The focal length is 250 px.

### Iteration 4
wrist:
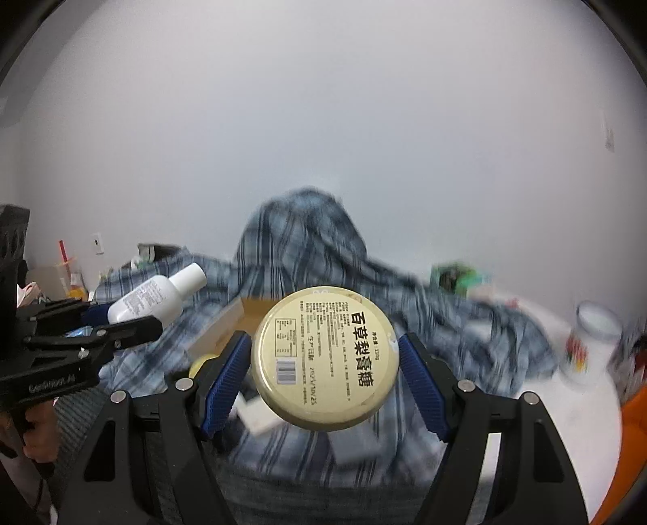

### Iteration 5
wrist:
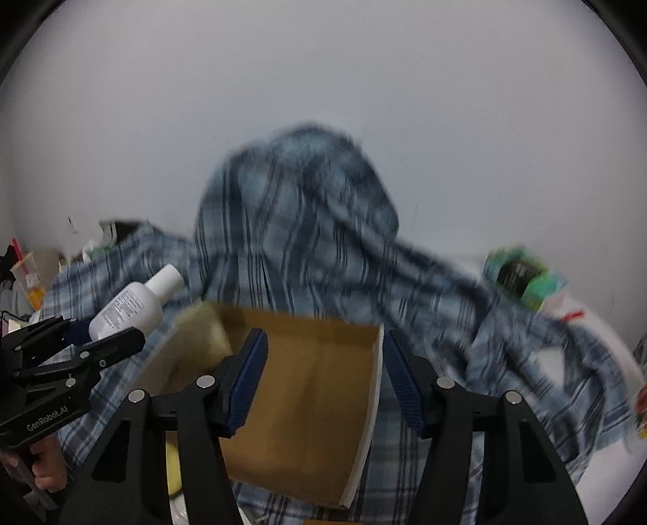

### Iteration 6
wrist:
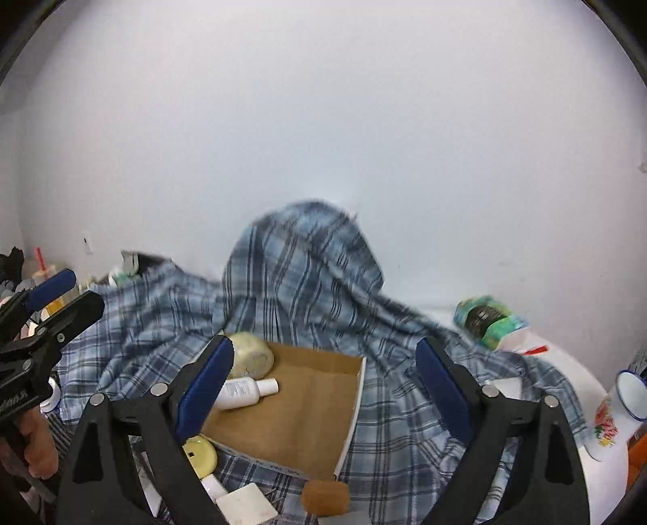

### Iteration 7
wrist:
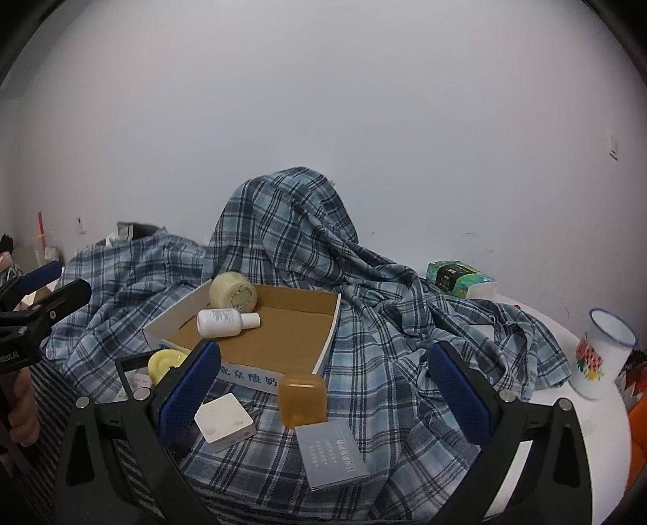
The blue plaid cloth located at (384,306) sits 378 mm from the camera.
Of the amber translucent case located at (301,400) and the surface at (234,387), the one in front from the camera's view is the amber translucent case located at (301,400).
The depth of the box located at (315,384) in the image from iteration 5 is 238 mm.
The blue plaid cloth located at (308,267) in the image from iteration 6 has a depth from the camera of 368 mm.
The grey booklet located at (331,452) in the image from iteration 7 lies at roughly 159 mm from the camera.
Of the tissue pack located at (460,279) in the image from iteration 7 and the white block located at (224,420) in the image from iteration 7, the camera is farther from the tissue pack.
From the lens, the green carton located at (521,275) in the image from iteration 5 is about 278 mm away.
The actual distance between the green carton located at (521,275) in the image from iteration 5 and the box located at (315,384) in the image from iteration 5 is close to 323 mm.
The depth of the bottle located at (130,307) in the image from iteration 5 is 136 mm.
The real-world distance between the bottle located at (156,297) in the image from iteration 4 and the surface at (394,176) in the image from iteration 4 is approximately 549 mm.
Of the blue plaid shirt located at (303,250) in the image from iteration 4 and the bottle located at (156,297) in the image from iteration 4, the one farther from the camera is the blue plaid shirt.
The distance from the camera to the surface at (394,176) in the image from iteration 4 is 547 mm.
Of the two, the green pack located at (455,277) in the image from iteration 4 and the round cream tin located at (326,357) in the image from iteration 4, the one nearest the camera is the round cream tin.
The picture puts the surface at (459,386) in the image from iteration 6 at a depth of 68 mm.
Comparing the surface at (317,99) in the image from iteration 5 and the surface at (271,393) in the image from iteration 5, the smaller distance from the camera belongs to the surface at (271,393) in the image from iteration 5.
